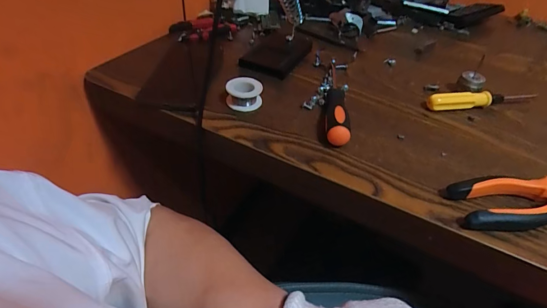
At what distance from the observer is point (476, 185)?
30.0 centimetres

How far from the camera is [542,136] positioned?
39.3 cm

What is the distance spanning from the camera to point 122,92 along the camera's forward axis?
41.8 centimetres

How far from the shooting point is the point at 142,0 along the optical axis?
0.950 ft

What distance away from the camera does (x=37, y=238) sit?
0.199 m

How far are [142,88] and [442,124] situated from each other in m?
0.372

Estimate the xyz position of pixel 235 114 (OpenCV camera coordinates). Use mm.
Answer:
(-46, -48, 398)

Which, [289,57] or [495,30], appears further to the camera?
[495,30]

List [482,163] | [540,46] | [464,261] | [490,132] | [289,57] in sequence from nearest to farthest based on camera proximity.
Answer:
[464,261], [482,163], [490,132], [289,57], [540,46]

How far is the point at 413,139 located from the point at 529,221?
0.132m

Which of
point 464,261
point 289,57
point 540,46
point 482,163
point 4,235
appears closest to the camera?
point 4,235

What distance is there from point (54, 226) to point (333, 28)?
1.627 ft

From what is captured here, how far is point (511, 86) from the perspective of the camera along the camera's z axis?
1.516 ft

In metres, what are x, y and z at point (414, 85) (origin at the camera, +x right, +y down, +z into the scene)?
(0.196, -0.095, 0.462)

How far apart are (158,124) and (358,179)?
0.830ft

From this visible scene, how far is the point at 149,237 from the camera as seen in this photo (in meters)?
0.307

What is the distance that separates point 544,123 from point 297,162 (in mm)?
326

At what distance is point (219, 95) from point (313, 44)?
193 millimetres

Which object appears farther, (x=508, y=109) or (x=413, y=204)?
(x=508, y=109)

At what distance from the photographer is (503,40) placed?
619 mm

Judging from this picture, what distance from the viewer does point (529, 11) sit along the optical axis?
0.678 metres

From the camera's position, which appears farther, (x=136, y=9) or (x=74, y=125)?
(x=74, y=125)

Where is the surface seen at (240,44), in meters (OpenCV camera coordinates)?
(-0.052, -0.174, 0.528)
